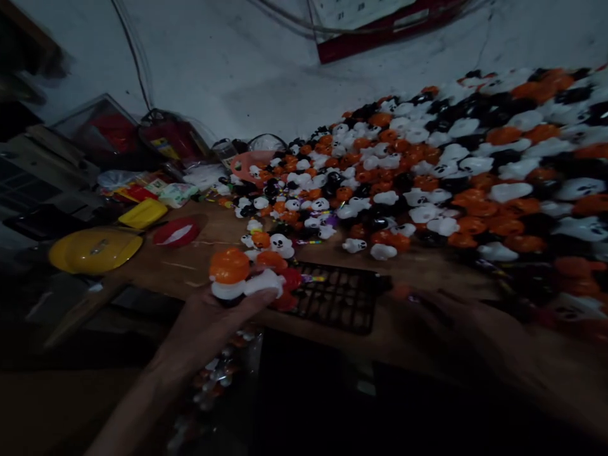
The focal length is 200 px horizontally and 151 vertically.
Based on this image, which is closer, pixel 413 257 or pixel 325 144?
pixel 413 257

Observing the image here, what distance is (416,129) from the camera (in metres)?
0.421

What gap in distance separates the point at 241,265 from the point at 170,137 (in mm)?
1207

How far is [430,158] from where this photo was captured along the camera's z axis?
0.408 meters

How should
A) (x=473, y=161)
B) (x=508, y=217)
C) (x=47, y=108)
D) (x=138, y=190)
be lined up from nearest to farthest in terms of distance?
(x=508, y=217), (x=473, y=161), (x=138, y=190), (x=47, y=108)

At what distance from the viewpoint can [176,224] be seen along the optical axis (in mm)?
673

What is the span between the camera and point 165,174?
94.8cm

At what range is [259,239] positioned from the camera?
355 millimetres

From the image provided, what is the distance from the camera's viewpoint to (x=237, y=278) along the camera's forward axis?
0.169 metres

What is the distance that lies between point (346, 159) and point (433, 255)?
13.11 inches

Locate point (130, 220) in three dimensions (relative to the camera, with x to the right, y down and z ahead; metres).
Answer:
(-0.636, -0.036, 0.681)

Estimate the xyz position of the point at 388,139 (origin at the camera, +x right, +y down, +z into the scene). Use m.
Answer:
(0.181, -0.257, 0.446)

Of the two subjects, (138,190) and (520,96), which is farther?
(138,190)

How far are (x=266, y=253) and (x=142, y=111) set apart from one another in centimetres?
123.6

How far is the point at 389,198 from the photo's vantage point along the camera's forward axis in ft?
1.313

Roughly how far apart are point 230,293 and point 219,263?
0.164ft

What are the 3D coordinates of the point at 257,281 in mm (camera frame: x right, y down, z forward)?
(-49, 74, 202)

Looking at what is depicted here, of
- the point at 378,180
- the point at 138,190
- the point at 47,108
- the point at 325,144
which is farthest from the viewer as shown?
the point at 47,108

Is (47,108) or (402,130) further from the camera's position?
(47,108)

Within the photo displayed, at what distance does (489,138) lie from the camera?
37.0 cm

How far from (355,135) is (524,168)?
355 mm

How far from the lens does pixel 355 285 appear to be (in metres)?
0.357

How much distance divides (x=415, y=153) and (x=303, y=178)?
24.3cm
